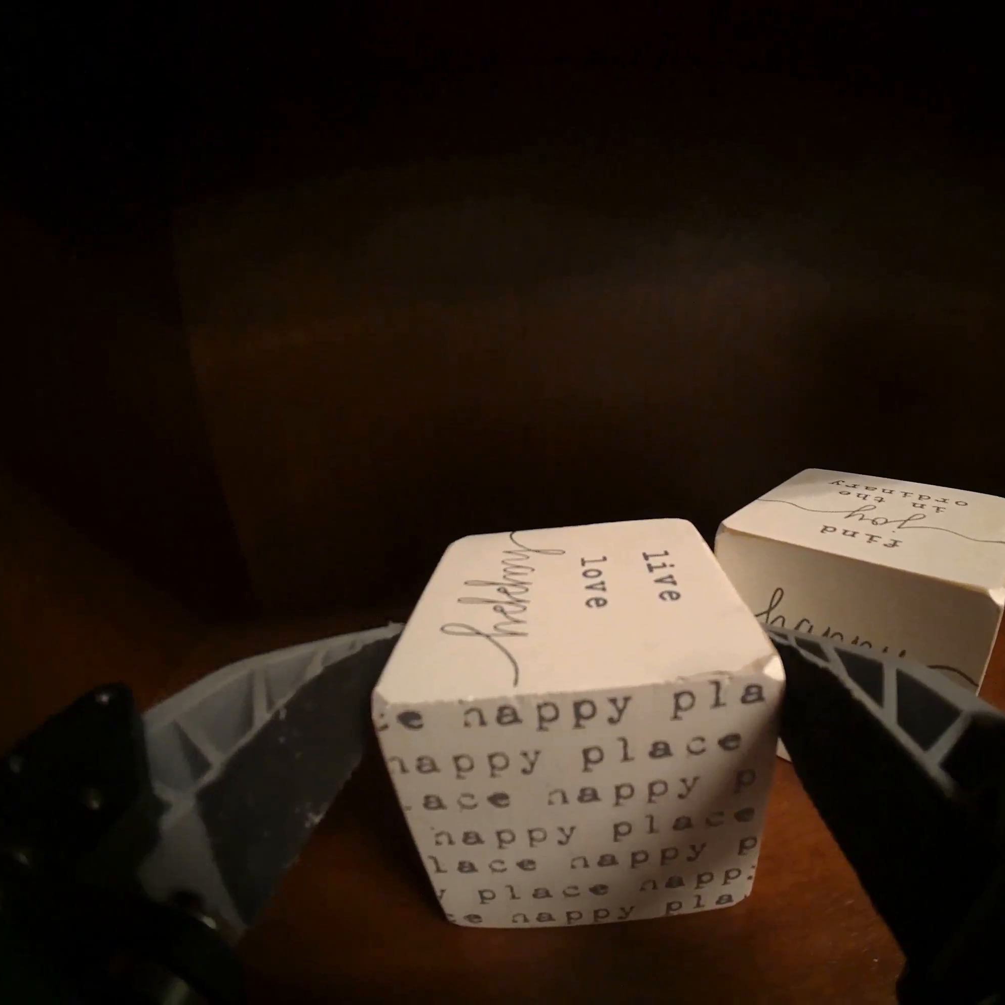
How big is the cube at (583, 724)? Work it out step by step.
Actual size ≈ 7.1 cm
Edges: (379, 742), (779, 708)
Size in pixels = √((779 - 379)² + (742 - 708)²) = 401 px
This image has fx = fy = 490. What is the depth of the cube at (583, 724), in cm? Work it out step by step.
Depth = focal length · actual size / size in pixels = 490 · 7.1 / 401 = 8.7 cm
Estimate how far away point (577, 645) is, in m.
0.093
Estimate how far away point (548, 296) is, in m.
0.277
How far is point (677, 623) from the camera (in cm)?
9.7
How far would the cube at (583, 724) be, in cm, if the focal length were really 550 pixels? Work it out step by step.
Depth = focal length · actual size / size in pixels = 550 · 7.1 / 401 = 9.7 cm
